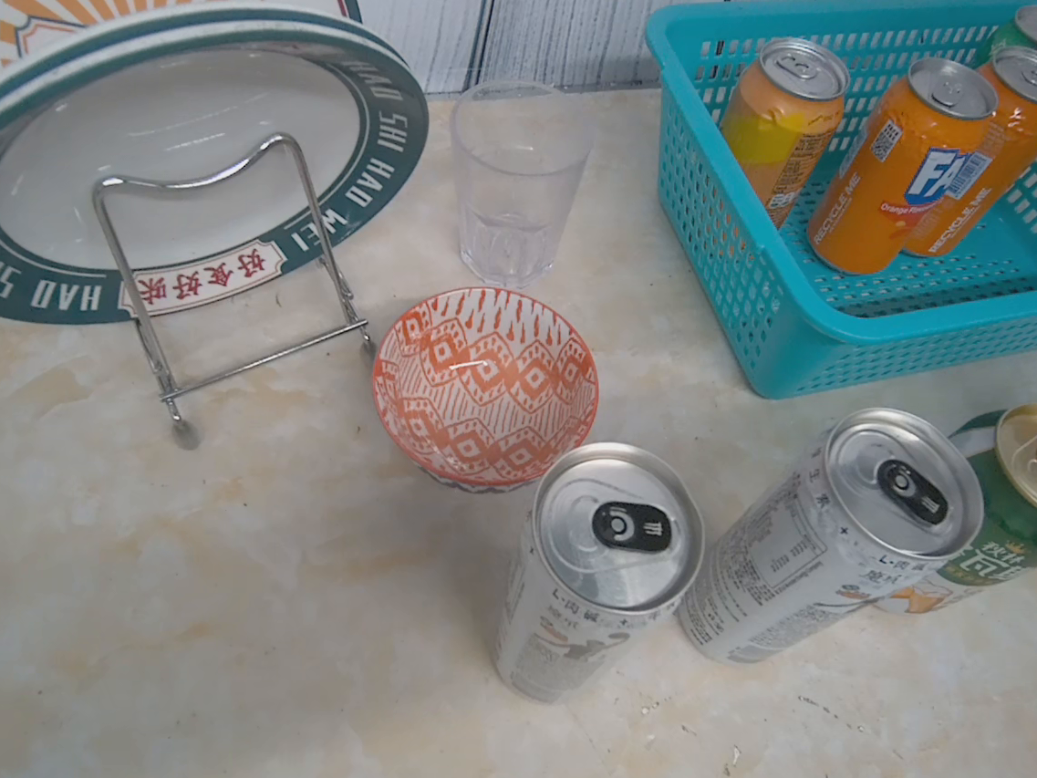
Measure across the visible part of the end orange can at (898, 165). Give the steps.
Actual size ~ 6.2 cm
Opposite edges: (858, 136), (943, 197)
Size in the image = sqrt((943 - 858)**2 + (197 - 136)**2) = 105 px
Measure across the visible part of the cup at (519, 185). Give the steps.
Actual size ~ 6.8 cm
Opposite edges: (457, 185), (577, 185)
Size in the image = 577 - 457 = 120 px
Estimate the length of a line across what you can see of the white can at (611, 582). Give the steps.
Actual size ~ 4.8 cm
Opposite edges: (519, 551), (676, 604)
Size in the image = sqrt((676 - 519)**2 + (604 - 551)**2) = 166 px
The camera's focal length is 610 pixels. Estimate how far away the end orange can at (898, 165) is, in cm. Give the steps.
Distance from the camera = focal length * actual size / size in the image = 610 * 6.2 / 105 = 36.0 cm
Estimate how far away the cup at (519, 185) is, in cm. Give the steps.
Distance from the camera = focal length * actual size / size in the image = 610 * 6.8 / 120 = 34.6 cm
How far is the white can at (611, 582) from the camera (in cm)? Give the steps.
Distance from the camera = focal length * actual size / size in the image = 610 * 4.8 / 166 = 17.6 cm
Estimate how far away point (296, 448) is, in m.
0.34
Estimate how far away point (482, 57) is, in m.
0.50
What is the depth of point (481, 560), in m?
0.32
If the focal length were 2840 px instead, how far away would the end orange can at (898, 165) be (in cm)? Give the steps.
Distance from the camera = focal length * actual size / size in the image = 2840 * 6.2 / 105 = 167.7 cm
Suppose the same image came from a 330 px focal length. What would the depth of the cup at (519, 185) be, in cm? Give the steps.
Distance from the camera = focal length * actual size / size in the image = 330 * 6.8 / 120 = 18.7 cm
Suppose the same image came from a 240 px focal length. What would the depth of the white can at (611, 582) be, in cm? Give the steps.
Distance from the camera = focal length * actual size / size in the image = 240 * 4.8 / 166 = 6.9 cm
